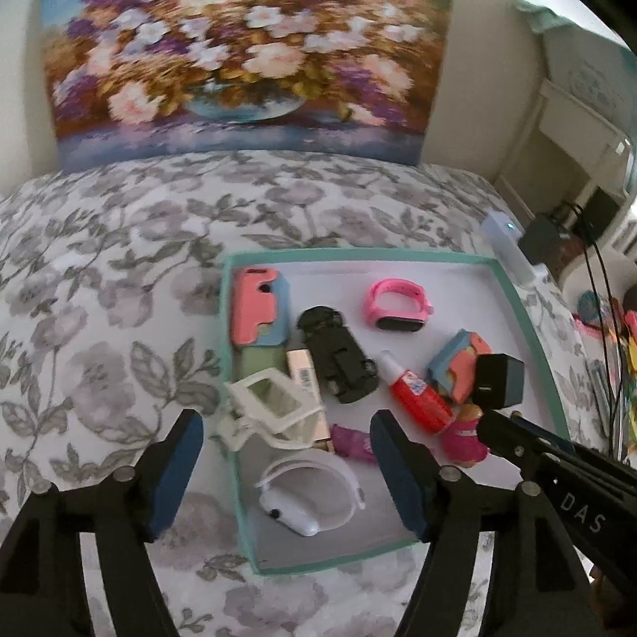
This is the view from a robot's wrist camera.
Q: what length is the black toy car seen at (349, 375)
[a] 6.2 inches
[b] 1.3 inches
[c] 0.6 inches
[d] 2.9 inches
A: [d]
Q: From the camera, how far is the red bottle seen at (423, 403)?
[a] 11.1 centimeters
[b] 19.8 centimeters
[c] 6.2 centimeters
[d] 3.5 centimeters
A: [b]
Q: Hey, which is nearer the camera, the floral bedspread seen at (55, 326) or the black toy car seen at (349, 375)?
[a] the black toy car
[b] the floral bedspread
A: [a]
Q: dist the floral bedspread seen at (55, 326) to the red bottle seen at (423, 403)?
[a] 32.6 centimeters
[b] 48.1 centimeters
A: [a]
